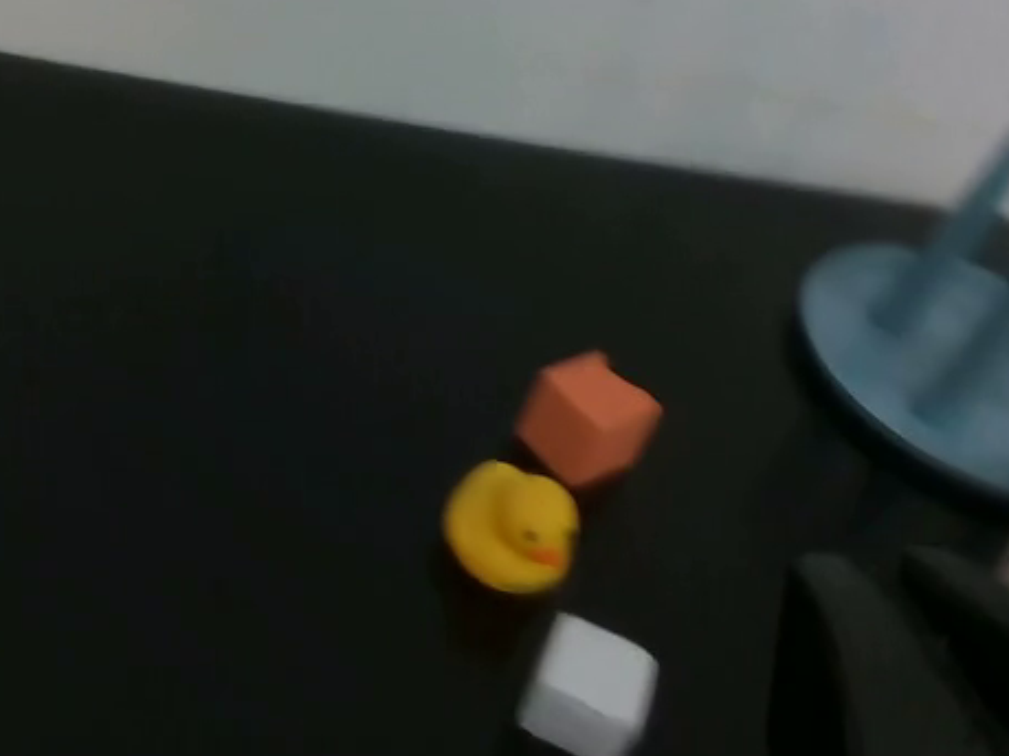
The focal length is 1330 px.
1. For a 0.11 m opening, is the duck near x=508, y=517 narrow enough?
Yep
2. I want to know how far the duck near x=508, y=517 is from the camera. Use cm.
Roughly 51.4 cm from the viewpoint.
